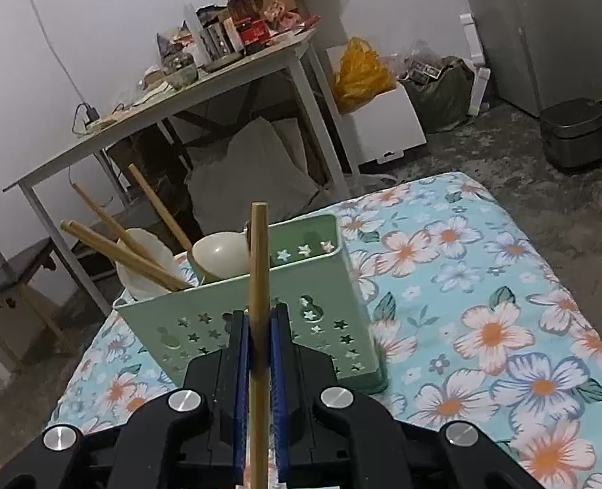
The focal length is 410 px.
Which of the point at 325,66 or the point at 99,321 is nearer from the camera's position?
the point at 99,321

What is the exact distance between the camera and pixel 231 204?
5.319 feet

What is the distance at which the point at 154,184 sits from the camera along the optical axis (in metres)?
1.585

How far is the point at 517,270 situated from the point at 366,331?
175mm

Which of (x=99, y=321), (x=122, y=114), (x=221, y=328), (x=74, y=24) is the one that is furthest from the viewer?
(x=74, y=24)

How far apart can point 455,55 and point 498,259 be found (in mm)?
2064

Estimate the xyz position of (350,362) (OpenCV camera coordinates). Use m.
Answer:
(0.039, 0.091, 0.305)

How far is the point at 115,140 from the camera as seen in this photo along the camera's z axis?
3.727ft

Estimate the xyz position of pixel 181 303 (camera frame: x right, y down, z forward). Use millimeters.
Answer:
(-85, 43, 282)

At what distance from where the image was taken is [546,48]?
1.418m

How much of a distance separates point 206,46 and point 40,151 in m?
1.335

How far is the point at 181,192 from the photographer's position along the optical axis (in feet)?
5.334

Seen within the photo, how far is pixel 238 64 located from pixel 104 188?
156.4 cm

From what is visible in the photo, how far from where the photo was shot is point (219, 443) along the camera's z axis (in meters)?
0.070

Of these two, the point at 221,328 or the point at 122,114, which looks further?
the point at 122,114

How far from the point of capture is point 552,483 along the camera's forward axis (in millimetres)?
185

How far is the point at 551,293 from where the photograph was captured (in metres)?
0.312

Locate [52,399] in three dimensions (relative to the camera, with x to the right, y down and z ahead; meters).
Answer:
(-0.908, 0.601, 1.235)

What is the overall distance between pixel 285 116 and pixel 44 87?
1.631m

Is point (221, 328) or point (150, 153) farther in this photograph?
point (150, 153)

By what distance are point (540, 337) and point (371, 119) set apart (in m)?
1.645

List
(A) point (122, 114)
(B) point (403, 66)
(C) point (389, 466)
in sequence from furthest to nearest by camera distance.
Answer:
(B) point (403, 66) > (A) point (122, 114) > (C) point (389, 466)

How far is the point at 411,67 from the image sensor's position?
1.869 m
